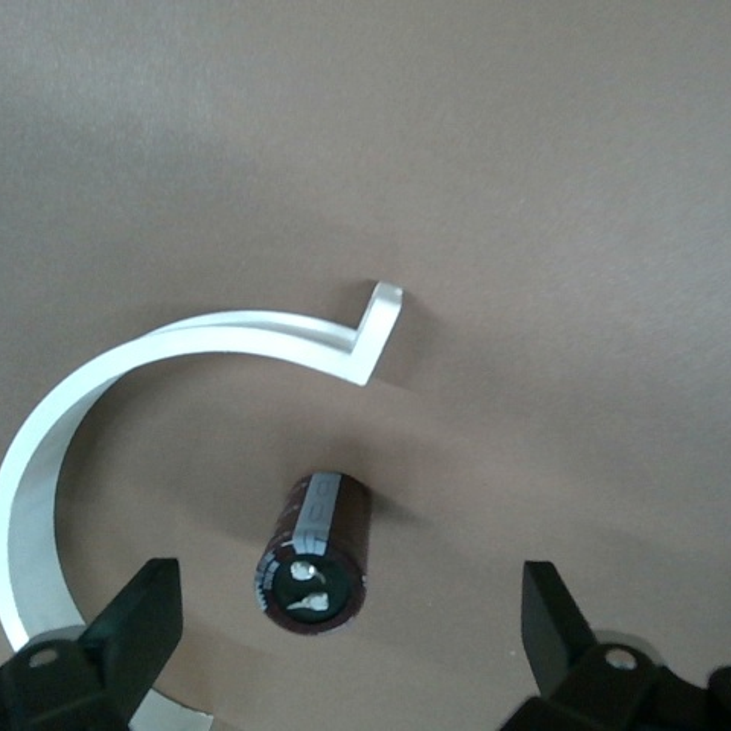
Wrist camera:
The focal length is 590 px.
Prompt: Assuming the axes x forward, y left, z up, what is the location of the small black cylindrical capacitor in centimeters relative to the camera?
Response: (15.1, 2.0, -5.2)

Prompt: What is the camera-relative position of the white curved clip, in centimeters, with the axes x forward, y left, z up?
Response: (18.8, 11.4, -7.3)

